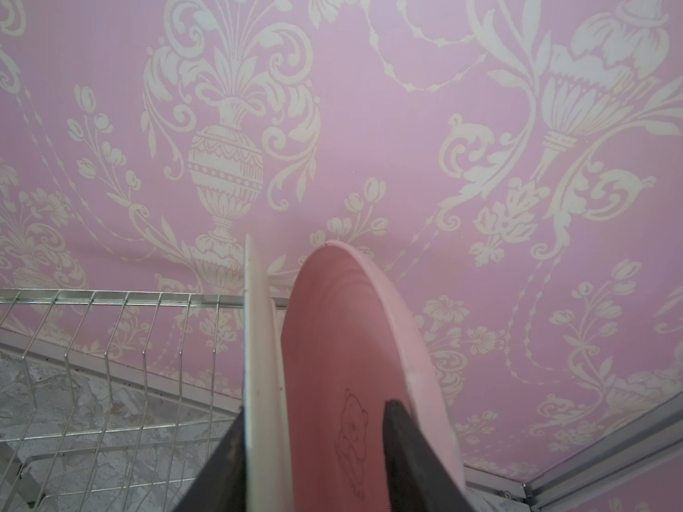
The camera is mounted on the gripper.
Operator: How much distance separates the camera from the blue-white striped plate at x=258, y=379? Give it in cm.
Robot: 8.6
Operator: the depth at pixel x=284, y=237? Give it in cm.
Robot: 34.9
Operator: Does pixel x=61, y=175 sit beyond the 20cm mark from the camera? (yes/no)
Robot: Yes
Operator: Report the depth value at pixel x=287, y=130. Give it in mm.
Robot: 282
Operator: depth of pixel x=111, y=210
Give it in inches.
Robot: 13.9
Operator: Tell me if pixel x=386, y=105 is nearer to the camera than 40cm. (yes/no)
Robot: Yes
